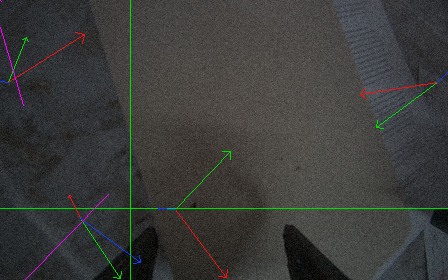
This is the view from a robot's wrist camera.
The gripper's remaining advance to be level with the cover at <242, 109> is 5.8 centimetres.
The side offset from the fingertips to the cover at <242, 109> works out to 1.8 centimetres right.
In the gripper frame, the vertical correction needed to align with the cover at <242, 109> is 5.8 centimetres up.
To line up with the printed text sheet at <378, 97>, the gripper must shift right.
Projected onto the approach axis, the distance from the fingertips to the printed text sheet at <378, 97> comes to 13.0 centimetres.
